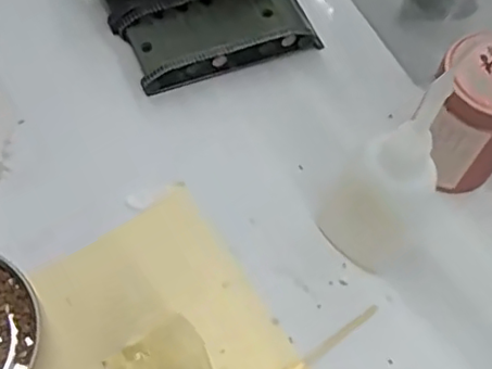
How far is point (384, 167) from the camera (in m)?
0.251
